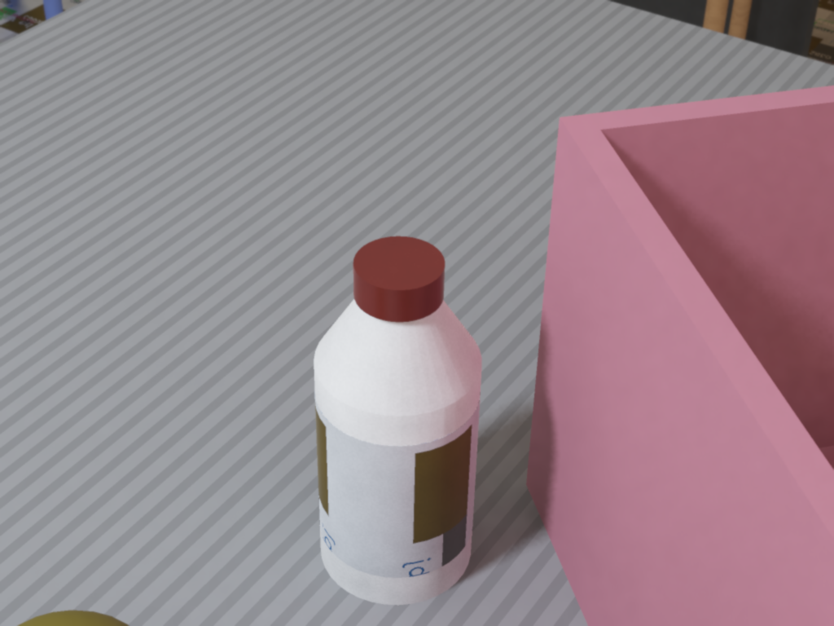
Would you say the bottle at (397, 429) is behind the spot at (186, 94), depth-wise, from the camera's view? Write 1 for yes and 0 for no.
0
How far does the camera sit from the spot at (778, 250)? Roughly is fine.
Approx. 51 centimetres.
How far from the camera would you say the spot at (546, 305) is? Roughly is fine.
Approx. 51 centimetres.
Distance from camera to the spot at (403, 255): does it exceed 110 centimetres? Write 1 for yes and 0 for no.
0
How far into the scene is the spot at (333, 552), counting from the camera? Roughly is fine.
Approx. 52 centimetres.
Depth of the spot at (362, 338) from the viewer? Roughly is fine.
Approx. 46 centimetres.
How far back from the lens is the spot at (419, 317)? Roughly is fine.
Approx. 46 centimetres.
